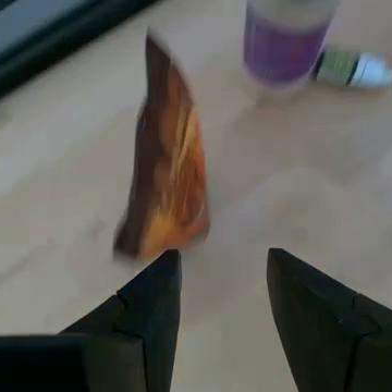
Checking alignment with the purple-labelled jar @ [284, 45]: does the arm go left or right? right
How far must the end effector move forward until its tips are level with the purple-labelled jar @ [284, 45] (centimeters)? 10.4
